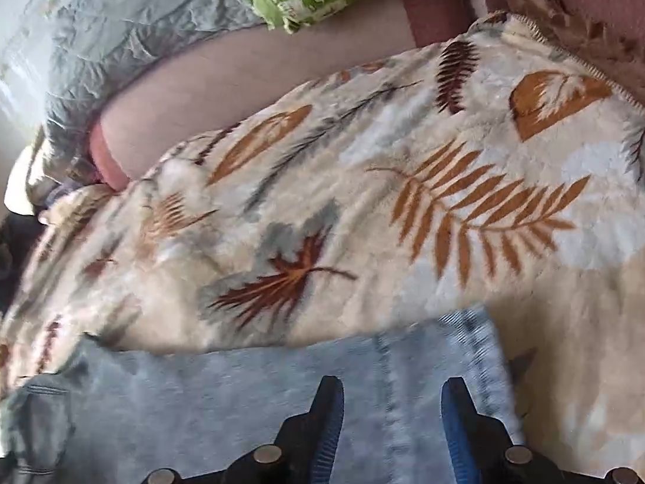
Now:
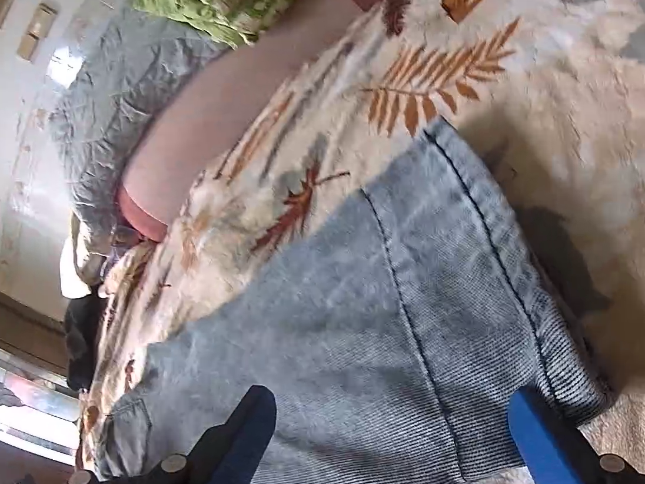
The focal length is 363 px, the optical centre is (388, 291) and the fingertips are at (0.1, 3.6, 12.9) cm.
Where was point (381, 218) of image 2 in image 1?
[391, 382]
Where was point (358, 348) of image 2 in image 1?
out of view
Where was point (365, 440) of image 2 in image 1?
out of view
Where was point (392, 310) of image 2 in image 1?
out of view
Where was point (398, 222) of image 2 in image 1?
[408, 398]
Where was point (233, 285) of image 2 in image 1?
[191, 329]
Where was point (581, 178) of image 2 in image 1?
[584, 439]
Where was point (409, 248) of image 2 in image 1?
[413, 434]
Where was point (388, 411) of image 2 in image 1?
out of view
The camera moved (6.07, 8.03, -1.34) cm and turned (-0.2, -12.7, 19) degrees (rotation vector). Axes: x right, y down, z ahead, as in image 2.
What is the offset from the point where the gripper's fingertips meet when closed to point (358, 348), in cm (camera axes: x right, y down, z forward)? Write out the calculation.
In image 1: out of view, so can't triangulate
Depth ≈ 16.7 cm
Right of the camera = (x - centre x) * depth / focal length = (358 - 388) * 16.7 / 363 = -1.4 cm
Down from the camera = (y - centre y) * depth / focal length = (348 - 291) * 16.7 / 363 = 2.6 cm
From the fingertips = (right, down, depth) - fingertips = (-1.4, 2.6, 16.7) - (0.1, 3.6, 12.9) = (-1.5, -1.0, 3.8) cm
Would closing now pinch that exact spot? no
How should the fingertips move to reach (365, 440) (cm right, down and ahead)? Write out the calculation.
In image 1: out of view, so can't triangulate
Depth ≈ 14.1 cm
Right of the camera ≈ -1.0 cm
Down from the camera ≈ 6.2 cm
From the fingertips = (right, down, depth) - fingertips = (-1.0, 6.2, 14.1) - (0.1, 3.6, 12.9) = (-1.1, 2.6, 1.2) cm
Would closing now pinch that exact spot? no
